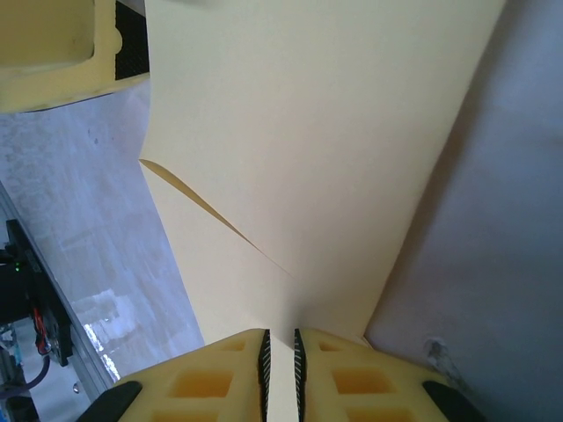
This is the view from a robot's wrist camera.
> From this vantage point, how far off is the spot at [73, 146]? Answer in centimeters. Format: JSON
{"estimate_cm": 20.5}
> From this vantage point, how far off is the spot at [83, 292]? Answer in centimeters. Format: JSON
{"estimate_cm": 26.1}
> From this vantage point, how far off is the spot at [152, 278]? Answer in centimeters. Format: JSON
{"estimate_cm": 16.1}
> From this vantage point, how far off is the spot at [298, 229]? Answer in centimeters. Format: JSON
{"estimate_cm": 8.9}
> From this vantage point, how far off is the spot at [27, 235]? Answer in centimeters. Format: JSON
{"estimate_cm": 38.3}
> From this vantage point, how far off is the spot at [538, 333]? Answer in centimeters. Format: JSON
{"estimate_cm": 5.5}
